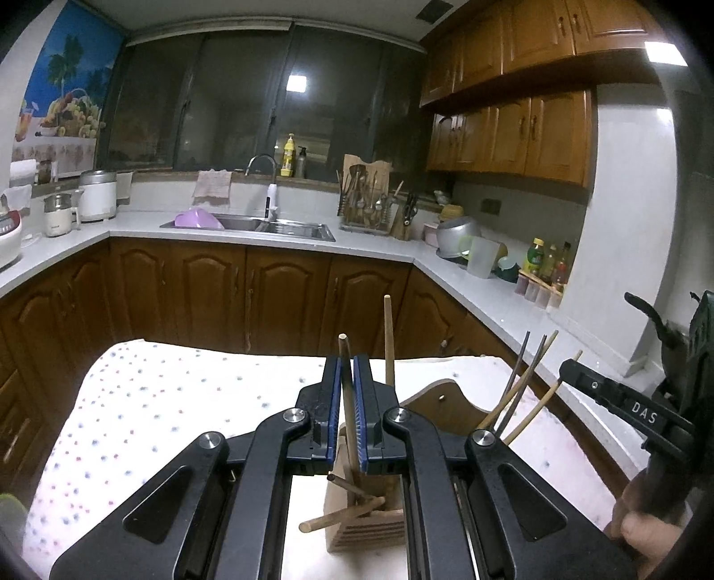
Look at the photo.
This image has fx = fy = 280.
camera depth of pixel x=263, y=354 ... 1264 millimeters
distant one of pixel x=176, y=376, pixel x=131, y=454 ... Pixel x=176, y=376
additional distance pixel x=466, y=259 beyond pixel x=190, y=383 ... 820 millimeters
distance camera to pixel x=238, y=284 ... 1112 millimeters
depth to pixel x=496, y=265 ... 1151 millimeters
